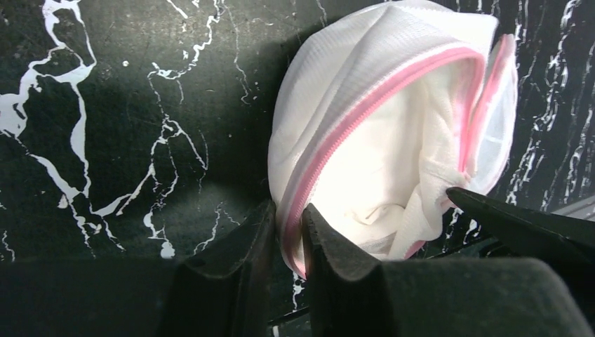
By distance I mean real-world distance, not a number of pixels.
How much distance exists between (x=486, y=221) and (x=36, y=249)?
10.75 inches

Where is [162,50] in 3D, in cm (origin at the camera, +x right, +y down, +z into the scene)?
(-7.2, -6.7, 16.7)

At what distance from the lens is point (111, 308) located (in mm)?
31

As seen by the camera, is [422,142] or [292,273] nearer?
[422,142]

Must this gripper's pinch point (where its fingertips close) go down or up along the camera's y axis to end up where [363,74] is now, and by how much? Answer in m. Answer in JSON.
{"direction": "up", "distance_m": 0.059}

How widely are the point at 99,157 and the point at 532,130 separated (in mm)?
454

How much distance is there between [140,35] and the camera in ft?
0.526

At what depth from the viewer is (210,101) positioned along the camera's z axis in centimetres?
18.6

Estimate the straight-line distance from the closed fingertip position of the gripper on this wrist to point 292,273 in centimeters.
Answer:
12.5

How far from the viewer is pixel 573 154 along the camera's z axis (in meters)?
0.441

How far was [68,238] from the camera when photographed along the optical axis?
171 millimetres

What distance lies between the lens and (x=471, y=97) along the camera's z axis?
20.1cm

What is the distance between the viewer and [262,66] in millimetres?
195

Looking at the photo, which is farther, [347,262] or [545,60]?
[545,60]

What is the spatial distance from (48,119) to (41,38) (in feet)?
0.125

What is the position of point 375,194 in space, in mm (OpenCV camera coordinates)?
(62, 17, 227)

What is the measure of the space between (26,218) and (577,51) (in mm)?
560

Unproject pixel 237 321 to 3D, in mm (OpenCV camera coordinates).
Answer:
(-11, 30, 59)

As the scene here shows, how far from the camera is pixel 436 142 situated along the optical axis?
0.213m

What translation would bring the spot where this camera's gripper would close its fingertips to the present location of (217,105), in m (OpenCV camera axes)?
(-0.044, -0.059, 0.039)

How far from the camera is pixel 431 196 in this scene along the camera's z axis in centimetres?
21.8

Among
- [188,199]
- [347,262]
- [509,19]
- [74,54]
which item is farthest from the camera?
[509,19]

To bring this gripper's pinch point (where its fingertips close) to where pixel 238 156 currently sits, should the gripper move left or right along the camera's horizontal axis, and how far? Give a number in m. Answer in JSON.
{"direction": "left", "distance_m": 0.034}

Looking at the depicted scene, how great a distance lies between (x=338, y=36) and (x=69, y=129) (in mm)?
153

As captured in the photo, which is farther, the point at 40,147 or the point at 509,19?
the point at 509,19

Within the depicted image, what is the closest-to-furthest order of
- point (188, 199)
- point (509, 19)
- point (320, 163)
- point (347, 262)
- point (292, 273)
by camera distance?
point (347, 262)
point (320, 163)
point (188, 199)
point (292, 273)
point (509, 19)

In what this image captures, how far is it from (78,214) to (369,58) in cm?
17.5
